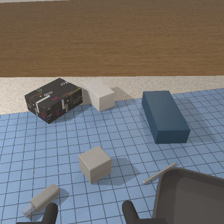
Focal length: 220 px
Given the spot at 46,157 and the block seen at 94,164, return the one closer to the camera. The block seen at 94,164, it seems.
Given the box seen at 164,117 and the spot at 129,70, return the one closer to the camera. The box seen at 164,117, it seems.
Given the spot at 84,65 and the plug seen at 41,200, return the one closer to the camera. The plug seen at 41,200, it seems.
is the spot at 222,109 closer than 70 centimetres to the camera yep
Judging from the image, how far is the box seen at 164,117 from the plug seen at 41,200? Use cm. The distance is about 24.1 centimetres.
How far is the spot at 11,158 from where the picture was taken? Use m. The spot at 11,158 sits about 0.346 metres away.
